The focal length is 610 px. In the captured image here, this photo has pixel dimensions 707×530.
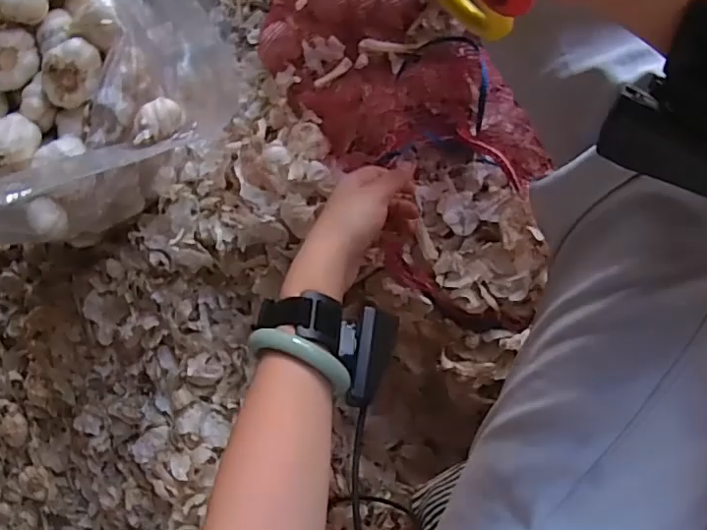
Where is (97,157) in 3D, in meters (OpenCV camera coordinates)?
(-0.191, -0.087, 0.426)

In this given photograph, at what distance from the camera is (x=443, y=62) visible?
0.607 m

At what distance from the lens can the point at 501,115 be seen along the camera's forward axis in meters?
0.575

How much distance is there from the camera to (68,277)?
0.796 m

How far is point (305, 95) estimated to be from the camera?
66.3 centimetres

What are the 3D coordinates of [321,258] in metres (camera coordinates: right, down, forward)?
(-0.022, -0.005, 0.424)

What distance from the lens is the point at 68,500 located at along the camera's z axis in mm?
844

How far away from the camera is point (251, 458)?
34.6 cm

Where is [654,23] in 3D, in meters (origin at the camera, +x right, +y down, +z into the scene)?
(0.099, -0.086, 0.176)

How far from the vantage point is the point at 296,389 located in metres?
0.376

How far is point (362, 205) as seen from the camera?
449mm

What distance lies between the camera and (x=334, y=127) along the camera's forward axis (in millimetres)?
657
